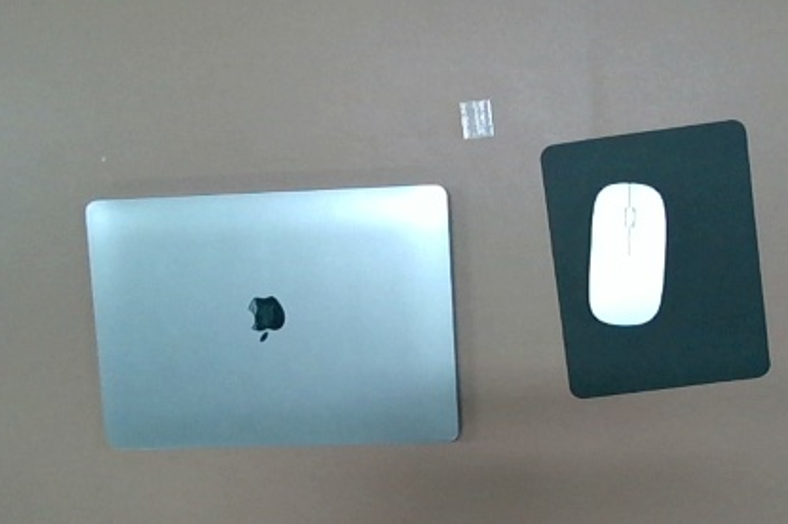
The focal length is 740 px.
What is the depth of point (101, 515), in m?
0.64
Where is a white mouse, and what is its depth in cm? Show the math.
Position in the image: (627, 215)
Edge pixels: (623, 326), (632, 184)
Size in pixels = sqrt((632 - 623)^2 + (326 - 184)^2) = 142 px
Physical size: about 11.4 cm
Depth = focal length * physical size / size in pixels = 740 * 11.4 / 142 = 59.4 cm
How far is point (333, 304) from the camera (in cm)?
60.1
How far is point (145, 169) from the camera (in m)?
0.61
